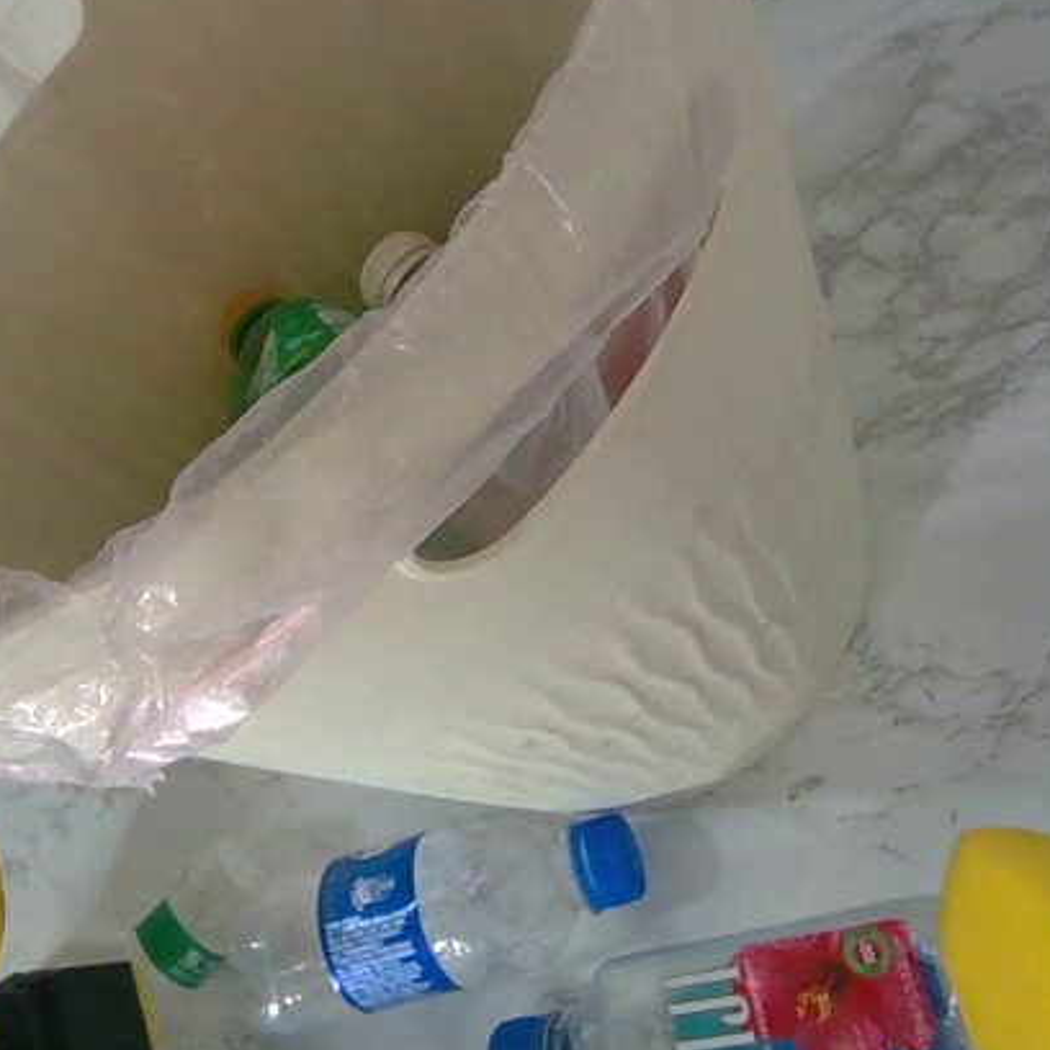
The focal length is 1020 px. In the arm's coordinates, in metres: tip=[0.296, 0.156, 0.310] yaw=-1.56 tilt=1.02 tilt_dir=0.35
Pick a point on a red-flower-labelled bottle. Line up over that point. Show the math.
Red-flower-labelled bottle: pixel (775, 1022)
Going straight down, the gripper lands at: (895, 985)
Gap right in the picture ≈ -0.035 m
Gap up in the picture ≈ -0.009 m
Picture right, in the arm's axes = (cos(yaw), sin(yaw)) = (cos(-1.56), sin(-1.56)) = (0.011, -1.000)
Picture up, in the arm's axes = (-sin(yaw), cos(yaw)) = (1.000, 0.011)
Move = gap right × picture right + gap up × picture up = -0.035 × (0.011, -1.000) + (-0.009) × (1.000, 0.011) = (-0.009, 0.035) m
Goal = tip + move = (0.296, 0.156) + (-0.009, 0.035) = (0.287, 0.191) m
Length of the move = √((-0.009)² + 0.035²) = 0.036 m
Lined up already (within 0.02 m)? 0.036 ≥ 0.02, so no
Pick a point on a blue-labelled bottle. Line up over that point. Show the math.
Blue-labelled bottle: pixel (418, 904)
Going straight down, the gripper lands at: (895, 985)
Gap right in the picture ≈ -0.151 m
Gap up in the picture ≈ 0.029 m
Picture right, in the arm's axes = (cos(yaw), sin(yaw)) = (cos(-1.56), sin(-1.56)) = (0.011, -1.000)
Picture up, in the arm's axes = (-sin(yaw), cos(yaw)) = (1.000, 0.011)
Move = gap right × picture right + gap up × picture up = -0.151 × (0.011, -1.000) + 0.029 × (1.000, 0.011) = (0.027, 0.151) m
Goal = tip + move = (0.296, 0.156) + (0.027, 0.151) = (0.323, 0.307) m
Length of the move = √(0.027² + 0.151²) = 0.153 m
Lined up already (within 0.02 m)? 0.153 ≥ 0.02, so no
